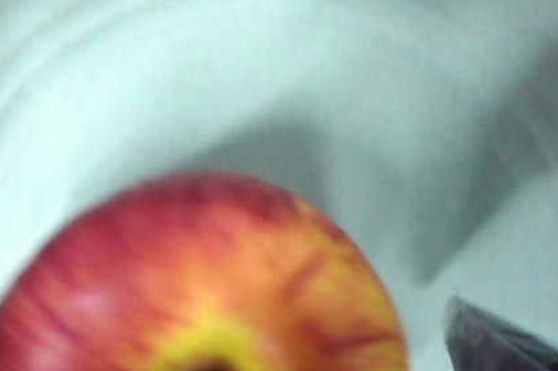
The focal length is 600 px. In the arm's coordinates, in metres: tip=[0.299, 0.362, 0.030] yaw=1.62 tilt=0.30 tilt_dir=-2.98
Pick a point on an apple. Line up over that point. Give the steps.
Apple: pixel (201, 332)
Going straight down, the gripper lands at: (240, 314)
Error right in the picture ~ -0.003 m
Error up in the picture ~ 0.011 m (measured parallel to the ground, though from here the point appears below the landing spot)
Picture right, in the arm's axes = (cos(yaw), sin(yaw)) = (cos(1.62), sin(1.62)) = (-0.049, 0.999)
Picture up, in the arm's axes = (-sin(yaw), cos(yaw)) = (-0.999, -0.049)
Move = error right * picture right + error up * picture up = -0.003 * (-0.049, 0.999) + 0.011 * (-0.999, -0.049) = (-0.011, -0.004) m
New position = tip + move = (0.299, 0.362) + (-0.011, -0.004) = (0.288, 0.358) m
Length of the move = sqrt((-0.011)**2 + (-0.004)**2) = 0.012 m
Lined up before moving (within 0.02 m)? 0.012 < 0.02, so yes
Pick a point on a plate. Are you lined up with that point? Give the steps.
Plate: pixel (395, 47)
Going straight down, the gripper lands at: (240, 314)
Error right in the picture ~ 0.033 m
Error up in the picture ~ 0.058 m
Picture right, in the arm's axes = (cos(yaw), sin(yaw)) = (cos(1.62), sin(1.62)) = (-0.049, 0.999)
Picture up, in the arm's axes = (-sin(yaw), cos(yaw)) = (-0.999, -0.049)
Move = error right * picture right + error up * picture up = 0.033 * (-0.049, 0.999) + 0.058 * (-0.999, -0.049) = (-0.060, 0.030) m
New position = tip + move = (0.299, 0.362) + (-0.060, 0.030) = (0.239, 0.392) m
Length of the move = sqrt((-0.060)**2 + 0.030**2) = 0.067 m
Lined up (within 0.02 m)? 0.067 >= 0.02, so no
